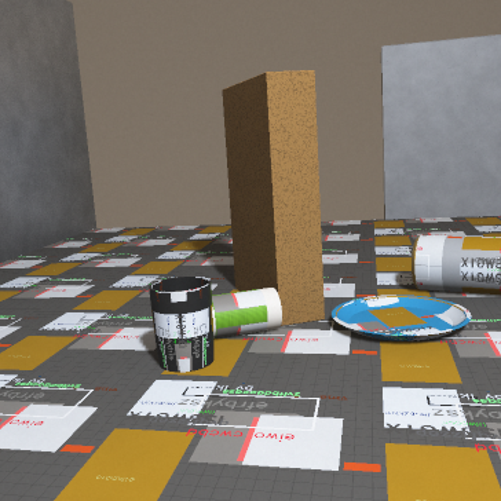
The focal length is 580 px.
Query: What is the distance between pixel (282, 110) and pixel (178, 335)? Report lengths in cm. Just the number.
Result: 24.2
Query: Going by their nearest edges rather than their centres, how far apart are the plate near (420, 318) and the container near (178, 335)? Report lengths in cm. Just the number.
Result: 12.8
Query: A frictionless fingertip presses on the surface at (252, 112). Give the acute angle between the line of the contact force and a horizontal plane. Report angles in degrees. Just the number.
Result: 0
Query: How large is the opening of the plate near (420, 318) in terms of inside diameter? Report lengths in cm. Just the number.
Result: 12.6
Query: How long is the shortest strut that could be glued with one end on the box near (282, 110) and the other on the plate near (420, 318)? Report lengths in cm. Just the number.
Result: 1.0
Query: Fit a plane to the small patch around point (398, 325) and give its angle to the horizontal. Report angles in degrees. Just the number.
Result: 1
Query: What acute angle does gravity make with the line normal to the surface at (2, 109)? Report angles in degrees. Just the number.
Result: 90
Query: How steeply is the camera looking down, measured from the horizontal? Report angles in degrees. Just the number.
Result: 11
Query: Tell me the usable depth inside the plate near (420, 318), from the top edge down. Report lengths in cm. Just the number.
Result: 0.9
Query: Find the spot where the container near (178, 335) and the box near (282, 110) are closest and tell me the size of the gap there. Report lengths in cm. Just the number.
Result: 9.4
